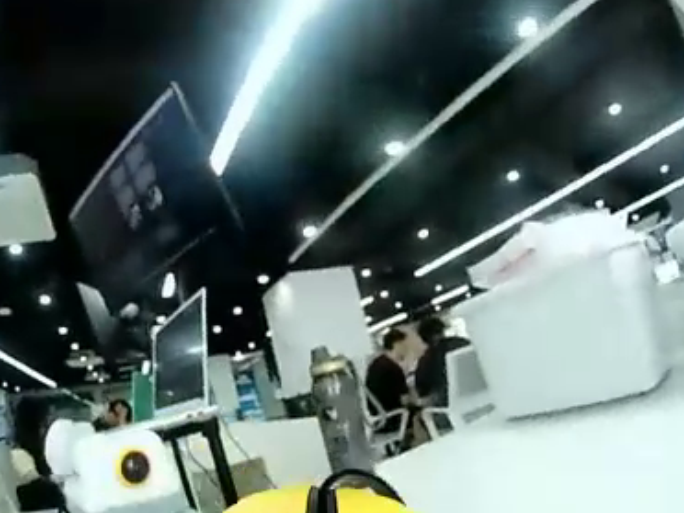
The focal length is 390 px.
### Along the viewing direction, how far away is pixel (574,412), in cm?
The camera is 59 cm from pixel (574,412).

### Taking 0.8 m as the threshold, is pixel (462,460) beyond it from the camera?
no

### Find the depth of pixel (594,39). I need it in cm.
About 247 cm from the camera.

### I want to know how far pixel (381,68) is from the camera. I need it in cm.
273 cm or so.

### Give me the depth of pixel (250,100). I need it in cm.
223 cm.

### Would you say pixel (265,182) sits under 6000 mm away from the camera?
yes

